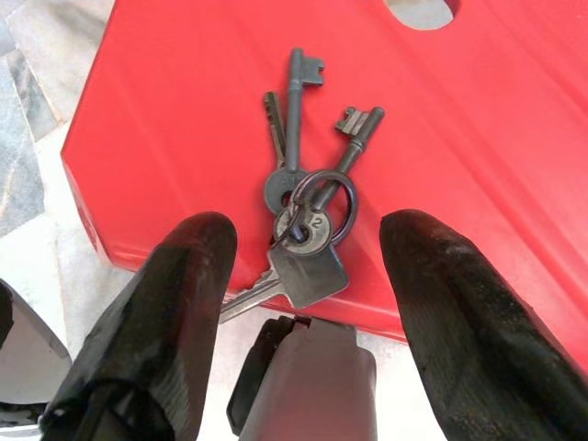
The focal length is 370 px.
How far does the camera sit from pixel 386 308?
0.408 ft

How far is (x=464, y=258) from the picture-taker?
0.067 meters

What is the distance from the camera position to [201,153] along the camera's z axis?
13.5cm

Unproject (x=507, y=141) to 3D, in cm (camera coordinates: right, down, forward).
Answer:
(7.9, -2.6, 13.4)

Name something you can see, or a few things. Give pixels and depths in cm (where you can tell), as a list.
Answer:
- ring (324, 207)
- keys (309, 197): 10.5 cm

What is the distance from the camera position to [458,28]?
14.6cm

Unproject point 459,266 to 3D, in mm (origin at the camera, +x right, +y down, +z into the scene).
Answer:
(30, 10, 66)

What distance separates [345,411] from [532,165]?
0.450ft

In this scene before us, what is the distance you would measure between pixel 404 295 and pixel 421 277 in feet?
0.040

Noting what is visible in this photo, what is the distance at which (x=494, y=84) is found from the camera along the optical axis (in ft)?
0.461

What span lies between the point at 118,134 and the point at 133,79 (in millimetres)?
21

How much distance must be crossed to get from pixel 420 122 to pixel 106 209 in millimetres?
120

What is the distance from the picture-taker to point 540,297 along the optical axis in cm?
11.9

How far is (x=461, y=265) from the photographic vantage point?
6.6 cm

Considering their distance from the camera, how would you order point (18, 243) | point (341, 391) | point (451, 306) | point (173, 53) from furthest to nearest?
point (18, 243), point (341, 391), point (173, 53), point (451, 306)

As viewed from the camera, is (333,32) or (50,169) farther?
(50,169)

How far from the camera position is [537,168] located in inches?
5.17

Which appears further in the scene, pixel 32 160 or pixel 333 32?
pixel 32 160
